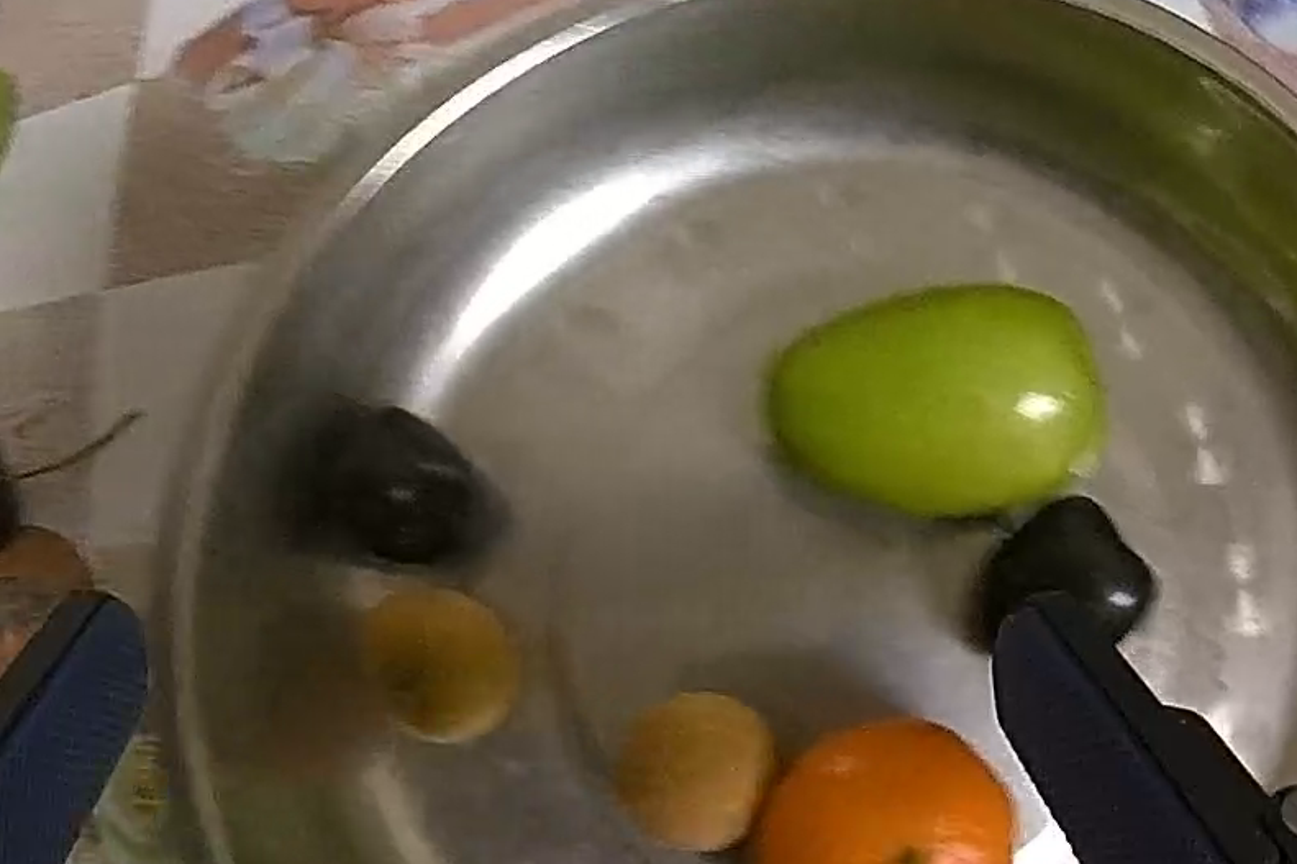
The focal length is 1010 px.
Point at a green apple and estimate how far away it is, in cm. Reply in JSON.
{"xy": [938, 400], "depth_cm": 14.1}
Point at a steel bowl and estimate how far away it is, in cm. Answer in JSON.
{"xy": [1279, 361], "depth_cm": 15.4}
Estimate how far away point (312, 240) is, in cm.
17.6
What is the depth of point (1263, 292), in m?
0.157
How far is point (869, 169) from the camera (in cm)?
19.0
